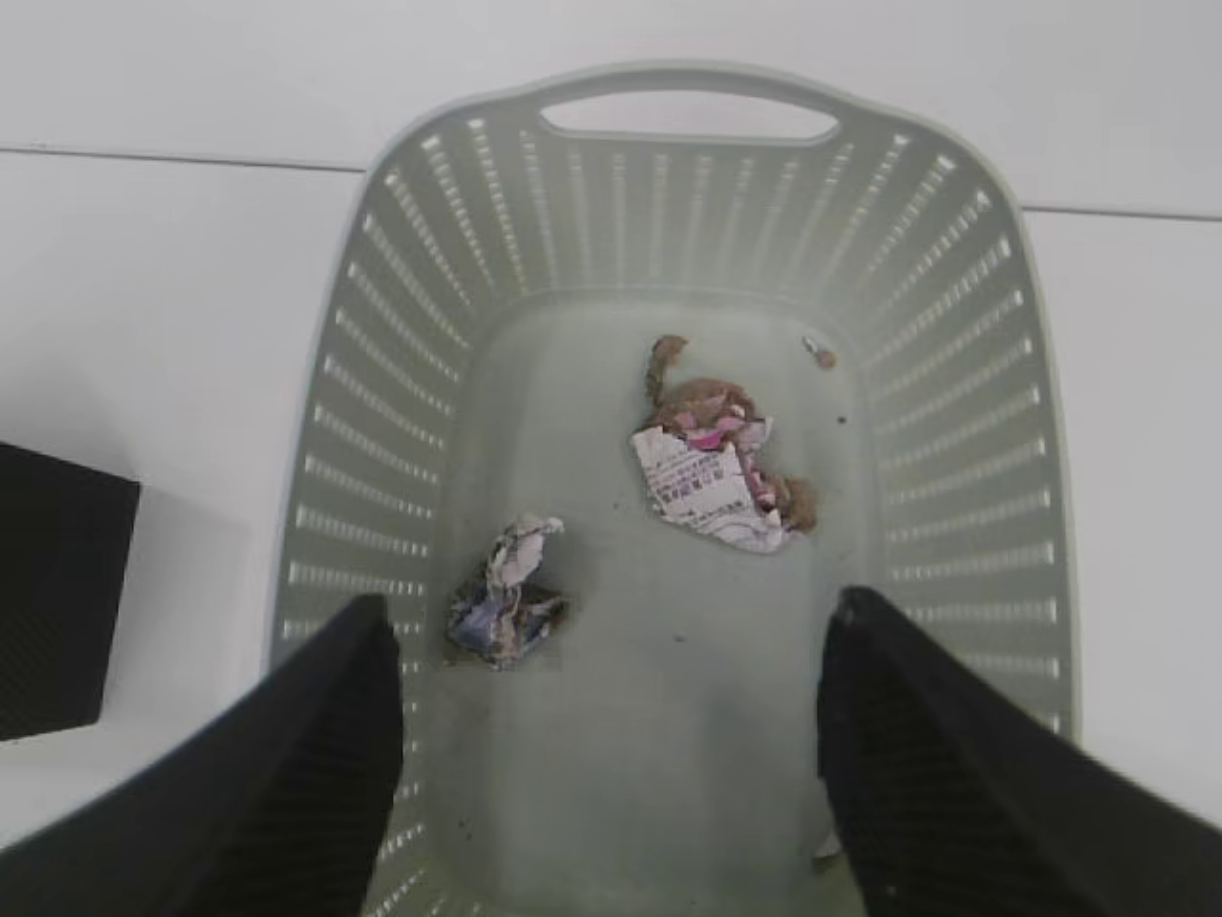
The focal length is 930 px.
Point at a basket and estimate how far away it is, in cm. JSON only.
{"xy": [631, 772], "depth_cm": 26.5}
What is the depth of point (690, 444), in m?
0.262
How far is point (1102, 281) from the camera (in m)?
0.297
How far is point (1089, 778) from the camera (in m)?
0.076
